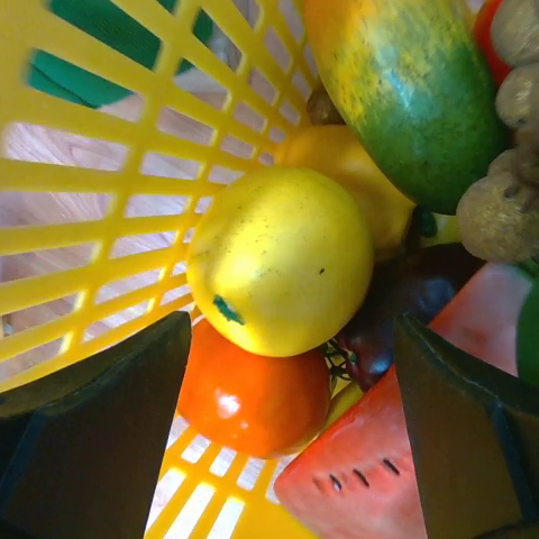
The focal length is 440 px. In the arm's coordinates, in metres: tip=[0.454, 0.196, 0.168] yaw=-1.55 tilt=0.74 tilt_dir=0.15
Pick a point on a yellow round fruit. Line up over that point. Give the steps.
Yellow round fruit: at (279, 258)
Going straight down, the gripper lands at: (297, 311)
Gap right in the image ≈ -0.006 m
Gap up in the image ≈ 0.020 m
Image right, in the arm's axes = (cos(yaw), sin(yaw)) = (cos(-1.55), sin(-1.55)) = (0.021, -1.000)
Image up, in the arm's axes = (-sin(yaw), cos(yaw)) = (1.000, 0.021)
Move = gap right * image right + gap up * image up = -0.006 * (0.021, -1.000) + 0.020 * (1.000, 0.021) = (0.020, 0.006) m
New position = tip + move = (0.454, 0.196) + (0.020, 0.006) = (0.474, 0.202) m
Distance to move = sqrt(0.020^2 + 0.006^2) = 0.021 m
Lined up already (within 0.02 m)? 0.021 >= 0.02, so no
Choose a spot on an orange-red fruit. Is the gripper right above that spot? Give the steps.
Orange-red fruit: at (250, 398)
Going straight down, the gripper lands at: (297, 311)
Gap right in the image ≈ -0.025 m
Gap up in the image ≈ -0.048 m
Image right, in the arm's axes = (cos(yaw), sin(yaw)) = (cos(-1.55), sin(-1.55)) = (0.021, -1.000)
Image up, in the arm's axes = (-sin(yaw), cos(yaw)) = (1.000, 0.021)
Move = gap right * image right + gap up * image up = -0.025 * (0.021, -1.000) + (-0.048) * (1.000, 0.021) = (-0.049, 0.024) m
New position = tip + move = (0.454, 0.196) + (-0.049, 0.024) = (0.405, 0.220) m
Distance to move = sqrt((-0.049)^2 + 0.024^2) = 0.055 m
Lined up (within 0.02 m)? 0.055 >= 0.02, so no
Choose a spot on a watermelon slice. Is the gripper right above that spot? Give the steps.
Watermelon slice: at (380, 460)
Going straight down, the gripper lands at: (297, 311)
Gap right in the image ≈ 0.033 m
Gap up in the image ≈ -0.058 m
Image right, in the arm's axes = (cos(yaw), sin(yaw)) = (cos(-1.55), sin(-1.55)) = (0.021, -1.000)
Image up, in the arm's axes = (-sin(yaw), cos(yaw)) = (1.000, 0.021)
Move = gap right * image right + gap up * image up = 0.033 * (0.021, -1.000) + (-0.058) * (1.000, 0.021) = (-0.057, -0.034) m
New position = tip + move = (0.454, 0.196) + (-0.057, -0.034) = (0.397, 0.162) m
Distance to move = sqrt((-0.057)^2 + (-0.034)^2) = 0.066 m
Lined up (within 0.02 m)? 0.066 >= 0.02, so no
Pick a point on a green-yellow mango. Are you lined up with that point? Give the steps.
Green-yellow mango: at (419, 90)
Going straight down, the gripper lands at: (297, 311)
Gap right in the image ≈ 0.043 m
Gap up in the image ≈ 0.080 m
Image right, in the arm's axes = (cos(yaw), sin(yaw)) = (cos(-1.55), sin(-1.55)) = (0.021, -1.000)
Image up, in the arm's axes = (-sin(yaw), cos(yaw)) = (1.000, 0.021)
Move = gap right * image right + gap up * image up = 0.043 * (0.021, -1.000) + 0.080 * (1.000, 0.021) = (0.081, -0.041) m
New position = tip + move = (0.454, 0.196) + (0.081, -0.041) = (0.535, 0.155) m
Distance to move = sqrt(0.081^2 + (-0.041)^2) = 0.091 m
Lined up (within 0.02 m)? 0.091 >= 0.02, so no
